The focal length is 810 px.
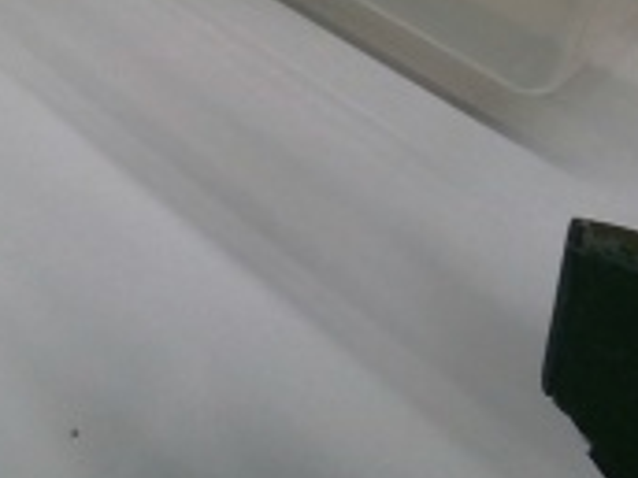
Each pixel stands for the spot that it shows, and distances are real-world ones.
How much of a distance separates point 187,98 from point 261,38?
0.085ft

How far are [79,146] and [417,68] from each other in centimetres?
8.1

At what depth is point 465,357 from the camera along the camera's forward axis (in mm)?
156

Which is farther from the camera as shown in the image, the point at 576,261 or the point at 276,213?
the point at 276,213

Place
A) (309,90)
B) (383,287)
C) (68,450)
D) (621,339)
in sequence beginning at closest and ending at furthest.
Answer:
(621,339) → (68,450) → (383,287) → (309,90)

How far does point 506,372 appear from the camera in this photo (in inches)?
6.12

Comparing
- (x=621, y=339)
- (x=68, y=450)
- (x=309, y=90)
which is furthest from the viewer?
(x=309, y=90)

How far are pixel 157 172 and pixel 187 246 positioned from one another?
2.0 centimetres

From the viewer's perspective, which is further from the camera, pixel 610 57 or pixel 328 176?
pixel 610 57

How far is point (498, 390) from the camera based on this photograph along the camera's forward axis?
0.15 m

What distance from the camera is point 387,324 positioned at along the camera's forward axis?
0.520 feet

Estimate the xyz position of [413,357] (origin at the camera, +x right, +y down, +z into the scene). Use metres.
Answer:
(0.017, 0.022, 0.155)

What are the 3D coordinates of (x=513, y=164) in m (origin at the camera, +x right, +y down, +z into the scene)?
(0.040, -0.016, 0.181)

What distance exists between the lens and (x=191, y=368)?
15.1cm

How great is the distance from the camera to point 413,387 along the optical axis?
15.2 centimetres

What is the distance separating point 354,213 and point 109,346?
0.188 feet

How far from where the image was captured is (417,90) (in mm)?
190

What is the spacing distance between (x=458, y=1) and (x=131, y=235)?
0.10 metres

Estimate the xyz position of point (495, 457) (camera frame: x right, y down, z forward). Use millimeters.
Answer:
(29, 37, 147)

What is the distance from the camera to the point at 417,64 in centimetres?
19.5

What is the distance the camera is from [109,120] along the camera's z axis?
18.1 cm

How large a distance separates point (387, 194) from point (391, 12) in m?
0.06
